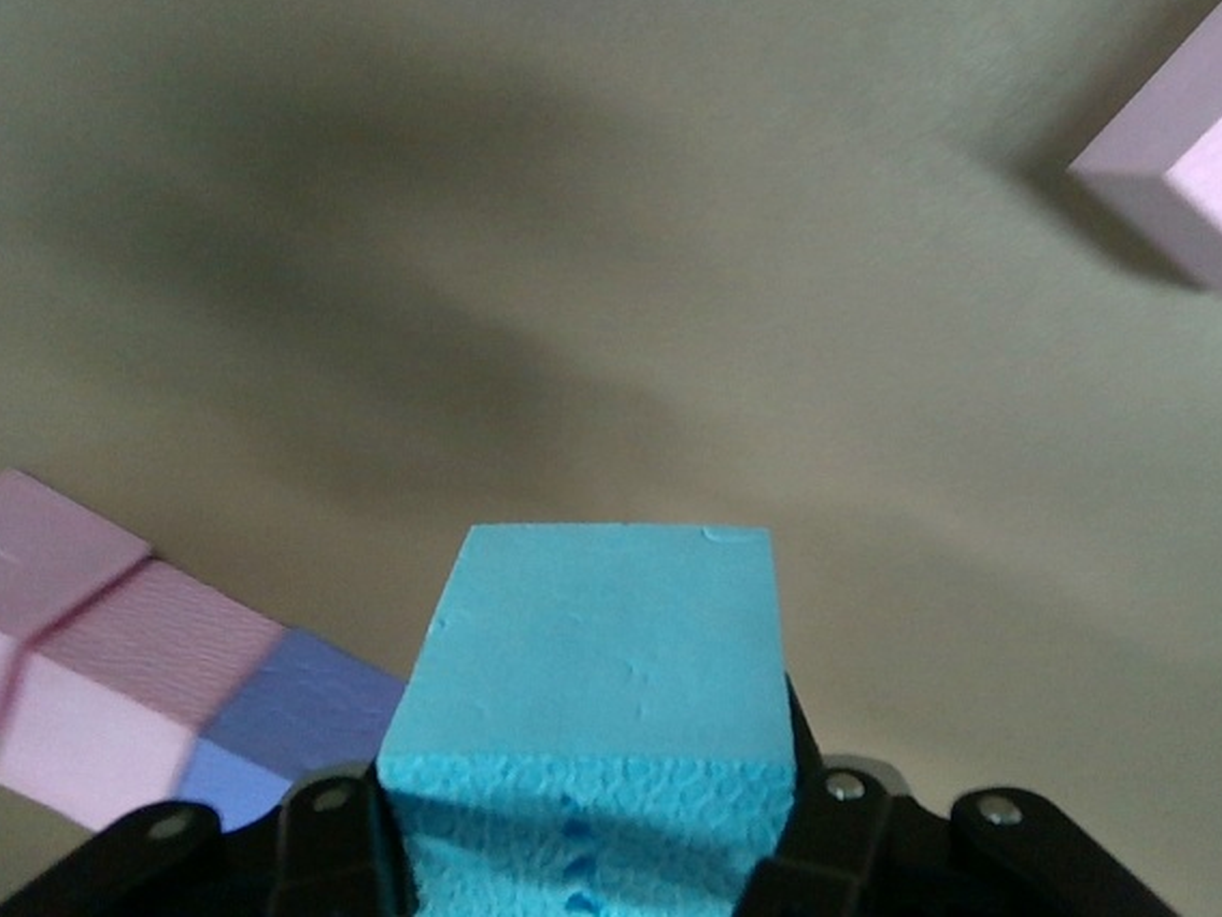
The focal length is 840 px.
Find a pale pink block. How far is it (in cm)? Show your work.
Pixel: (117, 696)
Edge pixels: (45, 638), (193, 742)
Size in pixels = √((193 - 45)² + (742 - 638)²) = 181 px
True size ≈ 6.0 cm
Depth = focal length · true size / size in pixels = 840 · 6.0 / 181 = 27.8 cm
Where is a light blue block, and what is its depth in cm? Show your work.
Pixel: (586, 756)
Edge pixels: (394, 721), (788, 721)
Size in pixels = 788 - 394 = 394 px
True size ≈ 5.6 cm
Depth = focal length · true size / size in pixels = 840 · 5.6 / 394 = 11.9 cm
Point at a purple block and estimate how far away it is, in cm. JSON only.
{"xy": [313, 711], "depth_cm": 29.6}
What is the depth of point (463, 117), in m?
0.258
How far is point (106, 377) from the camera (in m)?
0.301
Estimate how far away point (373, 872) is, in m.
0.090
